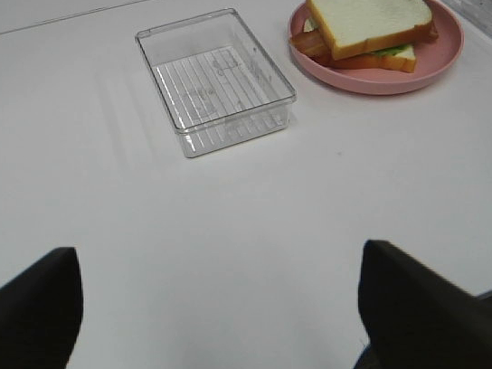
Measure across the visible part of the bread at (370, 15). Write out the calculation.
Real size ≈ 13.1 cm
Opposite edges: (319, 27), (425, 4)
Size in the image = sqrt((425 - 319)^2 + (27 - 4)^2) = 108 px
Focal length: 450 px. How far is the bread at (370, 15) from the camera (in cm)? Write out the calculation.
Distance = focal length * real size / size in the image = 450 * 13.1 / 108 = 54.6 cm
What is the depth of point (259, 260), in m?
0.390
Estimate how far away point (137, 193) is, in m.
0.449
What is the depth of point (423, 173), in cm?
44.3
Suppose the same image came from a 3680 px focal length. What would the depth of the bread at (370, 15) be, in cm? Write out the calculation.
Distance = focal length * real size / size in the image = 3680 * 13.1 / 108 = 446.4 cm
